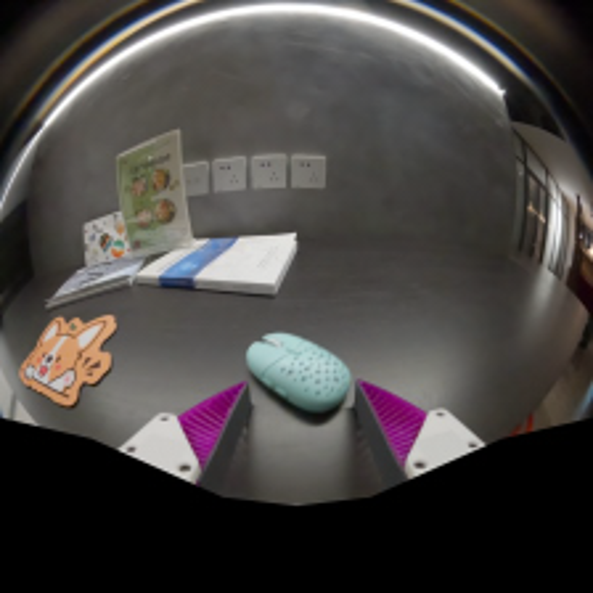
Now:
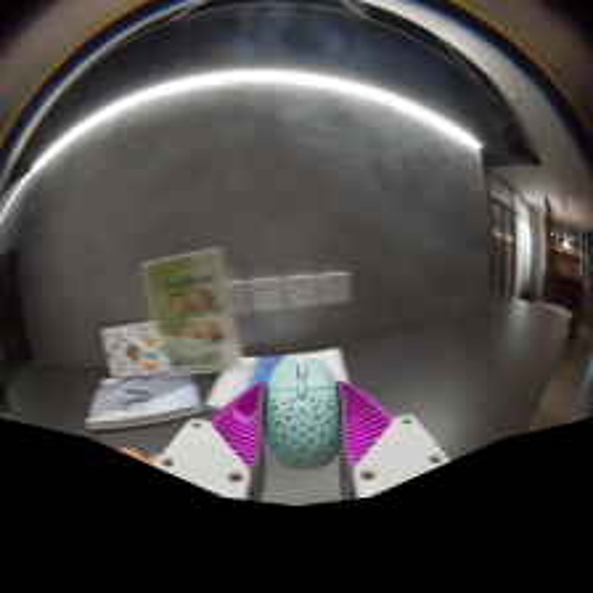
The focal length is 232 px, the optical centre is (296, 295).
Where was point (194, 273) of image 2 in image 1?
[155, 155]
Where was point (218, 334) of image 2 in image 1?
[171, 212]
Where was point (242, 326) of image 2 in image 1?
[203, 209]
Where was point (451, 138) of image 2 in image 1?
[468, 71]
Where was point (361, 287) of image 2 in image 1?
[341, 176]
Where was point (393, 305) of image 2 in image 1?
[383, 207]
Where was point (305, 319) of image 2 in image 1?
[271, 203]
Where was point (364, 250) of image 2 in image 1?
[346, 137]
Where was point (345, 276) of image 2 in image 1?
[319, 160]
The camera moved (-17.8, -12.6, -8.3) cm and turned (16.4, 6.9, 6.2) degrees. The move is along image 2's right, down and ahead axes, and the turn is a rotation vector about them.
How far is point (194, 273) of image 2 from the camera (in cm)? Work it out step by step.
In image 1: (155, 155)
Lens distortion: too large to triangulate
Estimated depth: about 51.0 cm
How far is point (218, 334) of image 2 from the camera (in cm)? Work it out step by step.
In image 1: (171, 212)
Lens distortion: too large to triangulate
Estimated depth: about 55.2 cm
